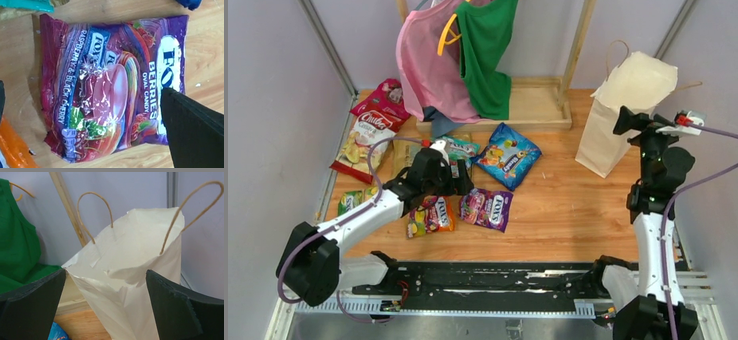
Could you estimate how far the spot at pixel (48, 2) is from the camera (mm)? Format: JSON
=> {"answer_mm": 194}
Could you estimate how far the purple packet located at (113, 88) is from the camera (mm)? Format: JSON
=> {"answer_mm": 222}
Could you estimate how far the spot at pixel (216, 143) is from the camera (mm)? Format: JSON
=> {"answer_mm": 93}
Could you estimate how far the spot at pixel (222, 131) is from the camera (mm)? Format: JSON
=> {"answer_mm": 90}
Could you estimate how far the spot at pixel (164, 82) is from the camera (mm)? Format: JSON
=> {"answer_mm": 268}
Could you estimate how far the spot at pixel (156, 58) is from the camera (mm)? Format: JSON
=> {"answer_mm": 249}
Depth estimate for the spot at pixel (17, 141), please. Report lengths in mm. Format: JSON
=> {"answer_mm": 199}
